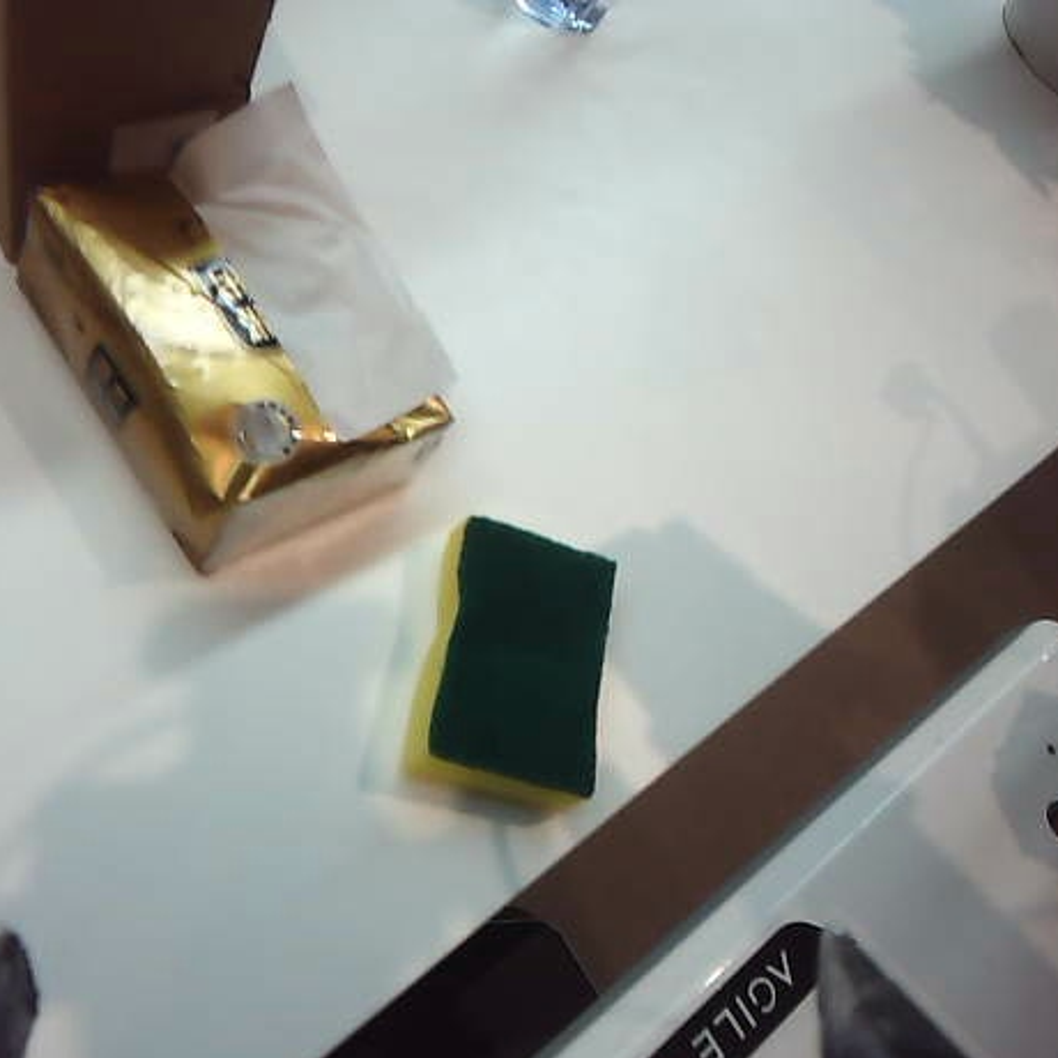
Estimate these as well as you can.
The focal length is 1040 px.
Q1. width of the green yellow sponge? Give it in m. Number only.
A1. 0.07

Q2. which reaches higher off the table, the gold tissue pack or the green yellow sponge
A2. gold tissue pack

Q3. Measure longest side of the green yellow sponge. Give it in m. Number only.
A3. 0.10

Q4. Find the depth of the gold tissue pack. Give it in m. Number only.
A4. 0.35

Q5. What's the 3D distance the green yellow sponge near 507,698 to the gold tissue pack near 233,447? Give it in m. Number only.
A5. 0.14

